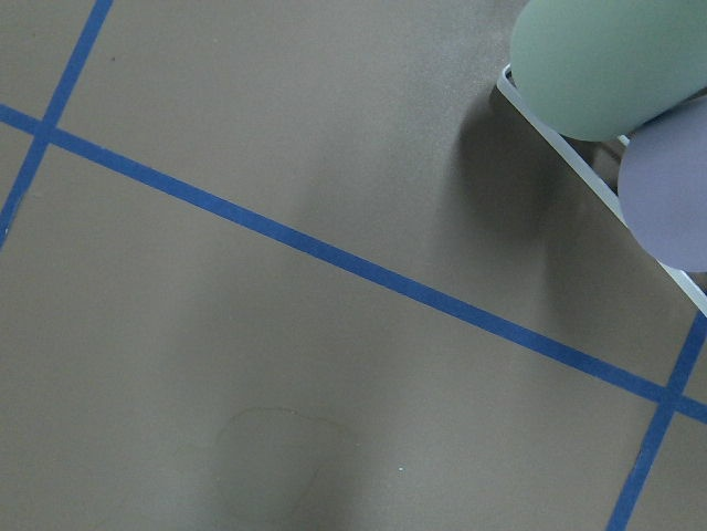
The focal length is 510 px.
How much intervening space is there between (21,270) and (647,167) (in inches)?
13.33

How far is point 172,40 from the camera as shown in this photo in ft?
1.004

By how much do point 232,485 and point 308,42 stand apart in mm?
263

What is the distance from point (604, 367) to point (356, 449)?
0.486 feet

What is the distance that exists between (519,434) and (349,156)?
186 millimetres

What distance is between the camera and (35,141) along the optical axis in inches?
12.10

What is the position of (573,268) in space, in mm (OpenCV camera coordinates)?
(125, 3, 290)

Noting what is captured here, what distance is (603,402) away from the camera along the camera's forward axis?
287 mm

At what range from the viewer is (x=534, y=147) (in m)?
0.294

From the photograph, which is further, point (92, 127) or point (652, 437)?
point (92, 127)

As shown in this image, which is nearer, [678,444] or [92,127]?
[678,444]

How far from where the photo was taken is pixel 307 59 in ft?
0.991

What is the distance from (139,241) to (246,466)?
14.6 cm

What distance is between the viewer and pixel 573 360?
28.8 centimetres

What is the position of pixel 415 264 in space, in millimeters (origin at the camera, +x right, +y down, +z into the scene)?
(36, 1, 294)

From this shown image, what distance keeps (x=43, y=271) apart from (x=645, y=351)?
0.353m

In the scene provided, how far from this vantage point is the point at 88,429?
299 mm

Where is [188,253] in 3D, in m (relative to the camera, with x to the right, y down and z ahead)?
(-0.097, -0.006, 0.300)

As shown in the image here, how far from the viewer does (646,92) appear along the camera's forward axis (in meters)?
0.196

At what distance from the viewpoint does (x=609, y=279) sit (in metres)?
0.289
